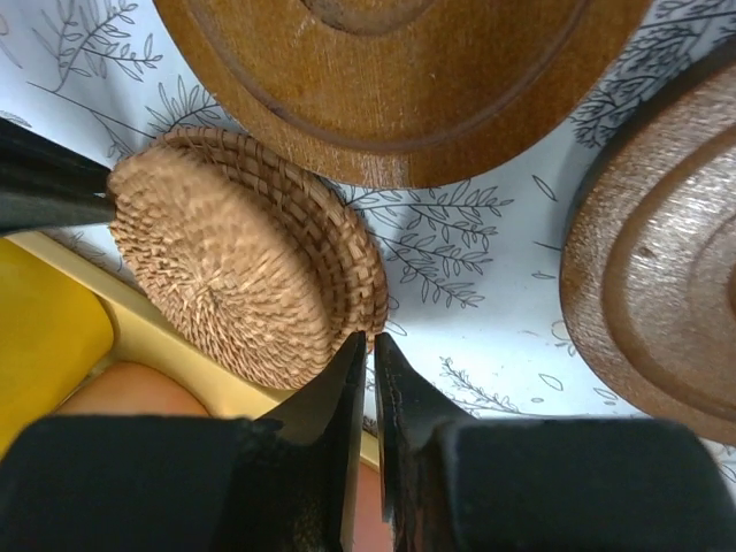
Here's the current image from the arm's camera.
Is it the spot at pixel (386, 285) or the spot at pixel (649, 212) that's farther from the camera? the spot at pixel (386, 285)
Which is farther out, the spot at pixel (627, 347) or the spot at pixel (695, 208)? the spot at pixel (627, 347)
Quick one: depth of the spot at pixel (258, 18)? 10.1 centimeters
